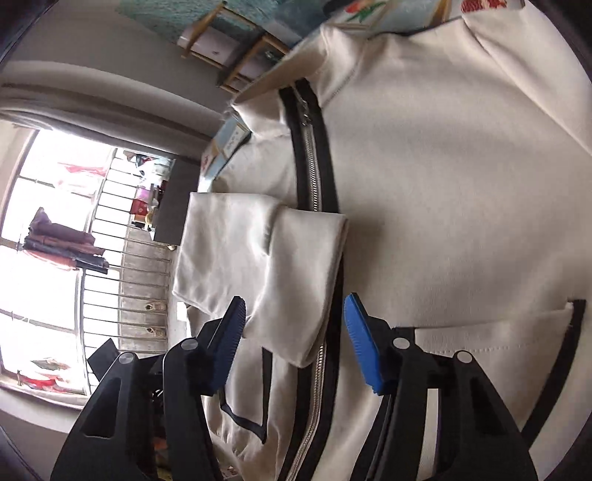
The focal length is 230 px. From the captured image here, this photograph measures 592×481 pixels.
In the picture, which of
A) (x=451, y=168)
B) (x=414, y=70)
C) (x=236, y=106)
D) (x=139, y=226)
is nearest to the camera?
(x=451, y=168)

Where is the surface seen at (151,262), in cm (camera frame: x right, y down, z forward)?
(-155.7, 18.9, 214.0)

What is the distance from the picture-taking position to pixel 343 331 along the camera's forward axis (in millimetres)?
144

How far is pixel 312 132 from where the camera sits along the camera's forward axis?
204 mm

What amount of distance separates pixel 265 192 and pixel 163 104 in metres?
1.566

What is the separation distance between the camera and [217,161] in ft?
1.326

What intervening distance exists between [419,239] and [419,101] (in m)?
0.103

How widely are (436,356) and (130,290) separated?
262.1 centimetres

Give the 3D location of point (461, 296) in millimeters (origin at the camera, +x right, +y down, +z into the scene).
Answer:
(87, 27, 92)

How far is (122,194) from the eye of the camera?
1.938 m

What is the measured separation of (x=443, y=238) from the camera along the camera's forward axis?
0.106 meters

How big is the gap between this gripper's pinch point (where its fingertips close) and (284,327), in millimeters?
54

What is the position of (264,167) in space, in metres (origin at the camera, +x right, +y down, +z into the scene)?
(-0.034, -0.091, 0.255)

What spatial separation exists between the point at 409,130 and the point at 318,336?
0.160 m

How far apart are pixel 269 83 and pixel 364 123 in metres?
0.141

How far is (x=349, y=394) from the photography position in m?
0.127

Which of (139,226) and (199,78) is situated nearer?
(199,78)

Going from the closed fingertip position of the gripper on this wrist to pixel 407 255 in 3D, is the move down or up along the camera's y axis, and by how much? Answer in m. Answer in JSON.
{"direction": "up", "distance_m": 0.030}

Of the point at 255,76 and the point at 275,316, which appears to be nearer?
the point at 275,316

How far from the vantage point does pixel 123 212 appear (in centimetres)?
193.6

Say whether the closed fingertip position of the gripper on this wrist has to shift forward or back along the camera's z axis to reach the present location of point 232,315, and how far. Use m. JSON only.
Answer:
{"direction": "back", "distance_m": 0.030}

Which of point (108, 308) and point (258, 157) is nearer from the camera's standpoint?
point (258, 157)

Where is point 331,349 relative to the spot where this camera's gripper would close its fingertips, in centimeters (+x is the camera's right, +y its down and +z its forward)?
(2.6, 3.7, 1.8)

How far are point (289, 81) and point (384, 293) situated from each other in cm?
24.2

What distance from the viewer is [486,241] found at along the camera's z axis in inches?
3.35

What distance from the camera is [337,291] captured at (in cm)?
15.5

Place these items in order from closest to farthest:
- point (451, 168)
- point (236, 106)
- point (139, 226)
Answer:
point (451, 168)
point (236, 106)
point (139, 226)
